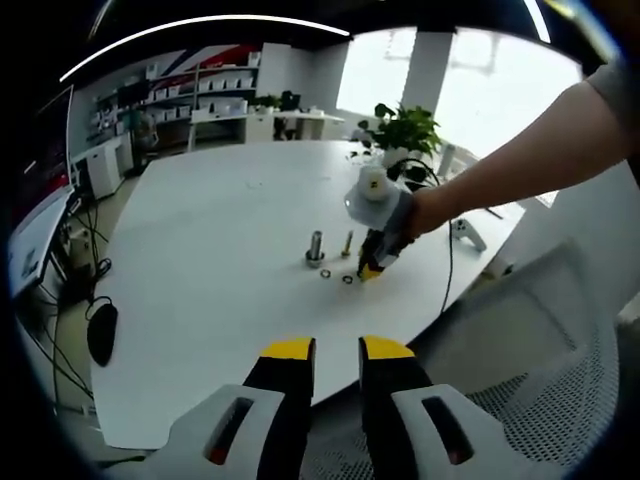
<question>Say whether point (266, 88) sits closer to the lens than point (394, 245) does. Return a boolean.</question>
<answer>false</answer>
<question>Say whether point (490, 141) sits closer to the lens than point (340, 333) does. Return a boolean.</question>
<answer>false</answer>
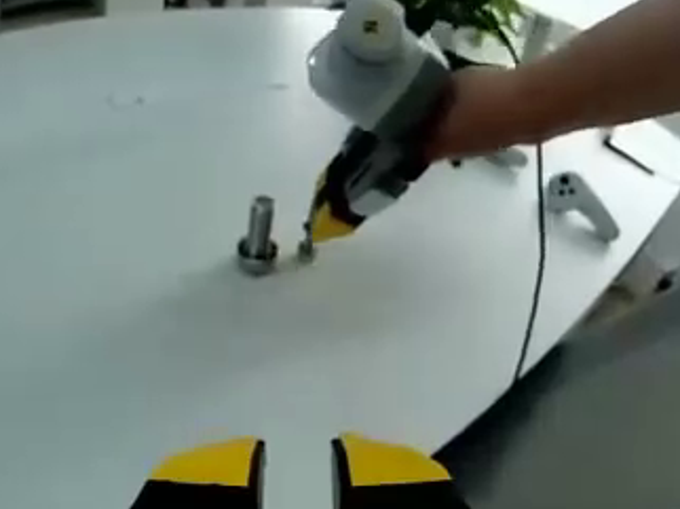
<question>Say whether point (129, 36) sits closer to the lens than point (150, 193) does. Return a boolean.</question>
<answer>false</answer>
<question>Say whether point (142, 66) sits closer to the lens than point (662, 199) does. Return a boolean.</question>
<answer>true</answer>
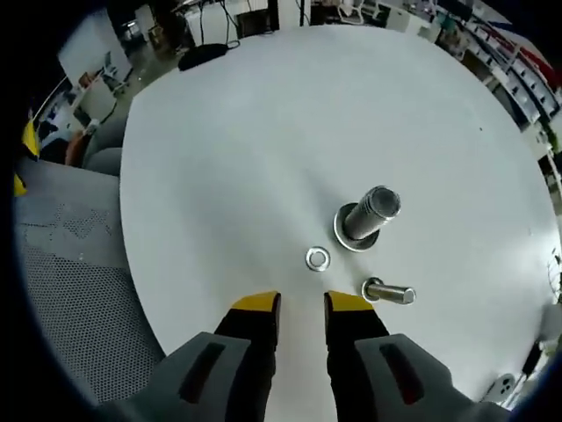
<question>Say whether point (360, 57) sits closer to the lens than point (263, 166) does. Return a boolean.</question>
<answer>false</answer>
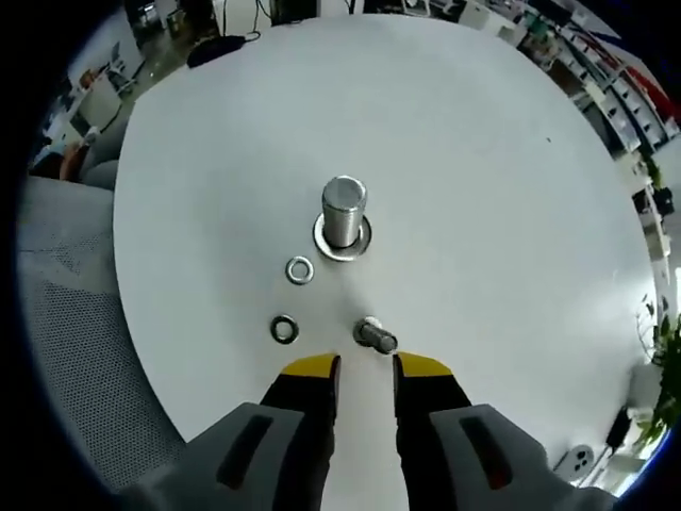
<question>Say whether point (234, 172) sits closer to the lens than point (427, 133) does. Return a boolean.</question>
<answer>true</answer>
